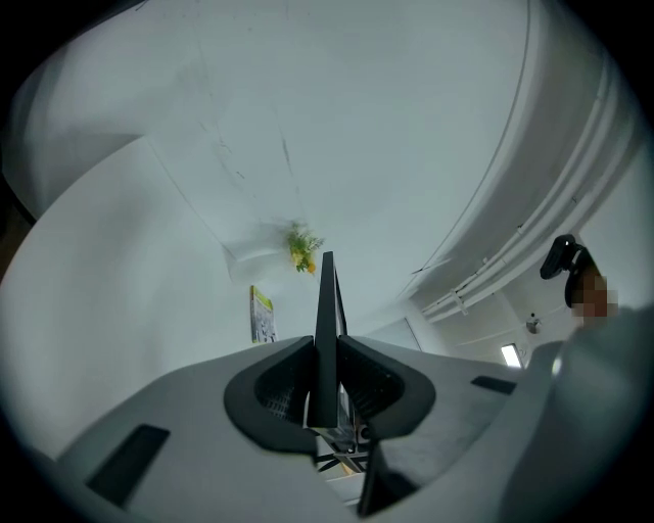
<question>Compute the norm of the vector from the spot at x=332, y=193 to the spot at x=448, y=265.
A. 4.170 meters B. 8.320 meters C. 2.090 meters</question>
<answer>C</answer>
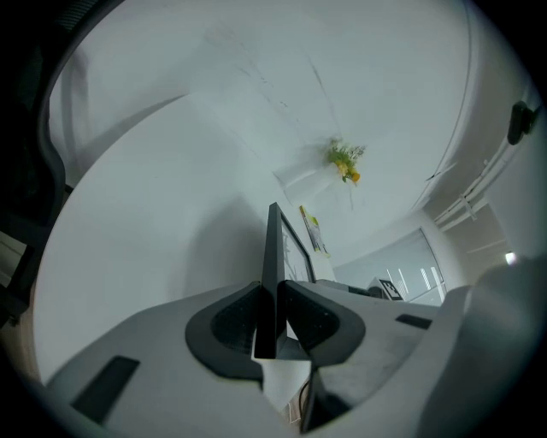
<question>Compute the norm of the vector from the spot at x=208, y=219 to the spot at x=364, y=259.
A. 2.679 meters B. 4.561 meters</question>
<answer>A</answer>
